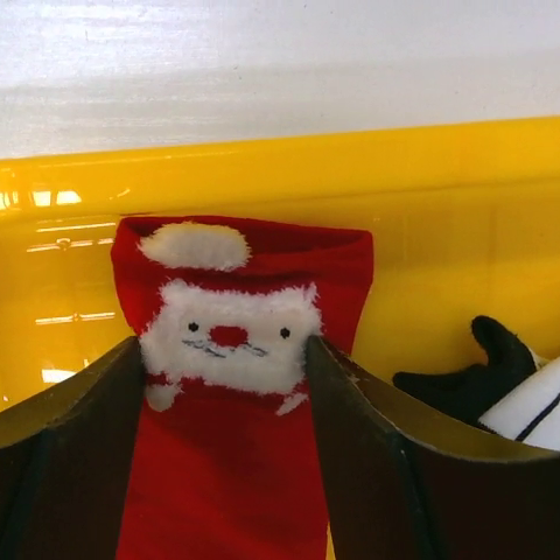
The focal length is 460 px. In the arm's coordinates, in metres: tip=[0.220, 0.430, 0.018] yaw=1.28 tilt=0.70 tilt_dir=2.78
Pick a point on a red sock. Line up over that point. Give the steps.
Red sock: at (243, 263)
Going straight down, the gripper lands at: (225, 345)
Gap right in the image ≈ 0.004 m
Gap up in the image ≈ 0.029 m
Image right, in the arm's axes = (cos(yaw), sin(yaw)) = (cos(1.28), sin(1.28)) = (0.287, 0.958)
Image up, in the arm's axes = (-sin(yaw), cos(yaw)) = (-0.958, 0.287)
Move = gap right * image right + gap up * image up = 0.004 * (0.287, 0.958) + 0.029 * (-0.958, 0.287) = (-0.027, 0.012) m
Goal = tip + move = (0.220, 0.430) + (-0.027, 0.012) = (0.193, 0.442) m
Length of the move = sqrt((-0.027)^2 + 0.012^2) = 0.030 m
Lined up already (within 0.02 m)? 0.030 >= 0.02, so no
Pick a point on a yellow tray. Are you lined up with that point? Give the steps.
Yellow tray: at (5, 198)
Going straight down, the gripper lands at: (225, 345)
Gap right in the image ≈ -0.043 m
Gap up in the image ≈ 0.046 m
Image right, in the arm's axes = (cos(yaw), sin(yaw)) = (cos(1.28), sin(1.28)) = (0.287, 0.958)
Image up, in the arm's axes = (-sin(yaw), cos(yaw)) = (-0.958, 0.287)
Move = gap right * image right + gap up * image up = -0.043 * (0.287, 0.958) + 0.046 * (-0.958, 0.287) = (-0.056, -0.028) m
Goal = tip + move = (0.220, 0.430) + (-0.056, -0.028) = (0.164, 0.402) m
Length of the move = sqrt((-0.056)^2 + (-0.028)^2) = 0.063 m
Lined up (within 0.02 m)? 0.063 >= 0.02, so no
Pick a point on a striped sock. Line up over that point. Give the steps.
Striped sock: at (558, 408)
Going straight down, the gripper lands at: (225, 345)
Gap right in the image ≈ 0.089 m
Gap up in the image ≈ -0.009 m
Image right, in the arm's axes = (cos(yaw), sin(yaw)) = (cos(1.28), sin(1.28)) = (0.287, 0.958)
Image up, in the arm's axes = (-sin(yaw), cos(yaw)) = (-0.958, 0.287)
Move = gap right * image right + gap up * image up = 0.089 * (0.287, 0.958) + (-0.009) * (-0.958, 0.287) = (0.034, 0.083) m
Goal = tip + move = (0.220, 0.430) + (0.034, 0.083) = (0.254, 0.513) m
Length of the move = sqrt(0.034^2 + 0.083^2) = 0.090 m
Lined up already (within 0.02 m)? 0.090 >= 0.02, so no
